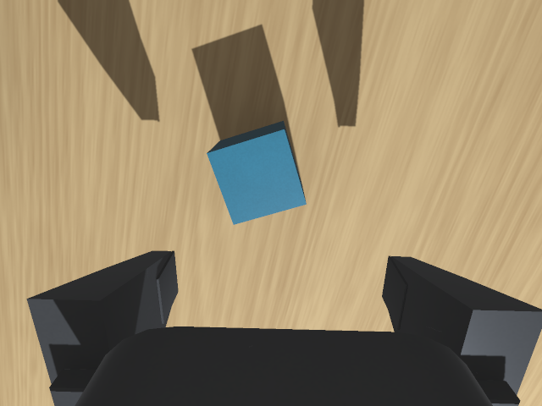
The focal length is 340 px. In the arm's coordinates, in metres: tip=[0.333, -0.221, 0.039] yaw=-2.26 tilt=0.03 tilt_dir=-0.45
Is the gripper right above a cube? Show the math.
Cube: at (257, 173)
Going straight down, the gripper lands at: (280, 224)
Offset right in the image ≈ -0.009 m
Offset up in the image ≈ 0.034 m
Image right, in the arm's axes = (cos(yaw), sin(yaw)) = (cos(-2.26), sin(-2.26)) = (-0.636, -0.772)
Image up, in the arm's axes = (-sin(yaw), cos(yaw)) = (0.772, -0.636)
Move = offset right * image right + offset up * image up = -0.009 * (-0.636, -0.772) + 0.034 * (0.772, -0.636) = (0.032, -0.015) m
New position = tip + move = (0.333, -0.221) + (0.032, -0.015) = (0.365, -0.236) m
Length of the move = sqrt(0.032^2 + (-0.015)^2) = 0.035 m
Lined up (within 0.02 m)? 0.035 >= 0.02, so no
